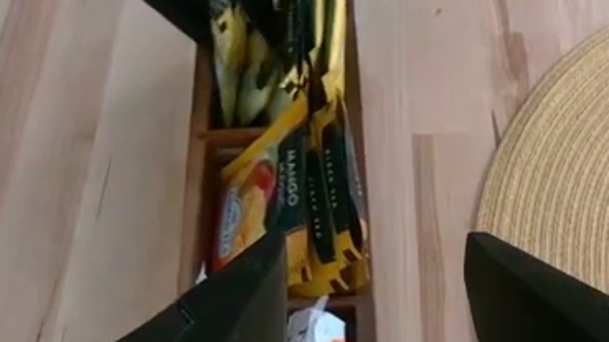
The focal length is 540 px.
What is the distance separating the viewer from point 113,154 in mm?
304

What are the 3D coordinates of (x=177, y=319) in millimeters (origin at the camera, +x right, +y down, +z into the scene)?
(-16, 19, 70)

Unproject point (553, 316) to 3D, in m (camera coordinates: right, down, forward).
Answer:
(0.034, 0.020, 0.071)

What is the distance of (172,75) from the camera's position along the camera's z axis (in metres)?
0.320

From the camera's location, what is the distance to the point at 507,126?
0.279 metres

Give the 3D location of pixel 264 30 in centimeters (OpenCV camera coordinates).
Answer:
(-1.7, -6.1, 23.7)

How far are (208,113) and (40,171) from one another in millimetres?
123

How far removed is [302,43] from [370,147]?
0.086m

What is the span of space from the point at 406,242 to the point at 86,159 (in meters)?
0.181

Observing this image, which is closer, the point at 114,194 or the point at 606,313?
the point at 606,313

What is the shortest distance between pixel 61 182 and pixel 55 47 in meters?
0.094

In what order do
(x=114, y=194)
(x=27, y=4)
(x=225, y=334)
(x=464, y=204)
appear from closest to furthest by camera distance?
1. (x=225, y=334)
2. (x=464, y=204)
3. (x=114, y=194)
4. (x=27, y=4)

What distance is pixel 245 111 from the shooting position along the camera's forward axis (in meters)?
0.238

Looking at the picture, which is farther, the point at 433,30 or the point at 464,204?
the point at 433,30

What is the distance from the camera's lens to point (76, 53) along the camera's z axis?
0.336m

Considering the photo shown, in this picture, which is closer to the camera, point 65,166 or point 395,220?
point 395,220

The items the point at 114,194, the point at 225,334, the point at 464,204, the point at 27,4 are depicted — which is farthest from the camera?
the point at 27,4

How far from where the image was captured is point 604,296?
7.4 cm

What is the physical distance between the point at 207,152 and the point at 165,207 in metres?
0.065

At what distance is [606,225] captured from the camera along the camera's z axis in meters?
0.251

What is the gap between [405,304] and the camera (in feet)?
0.822

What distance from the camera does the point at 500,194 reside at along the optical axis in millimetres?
265

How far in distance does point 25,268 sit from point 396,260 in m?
0.190
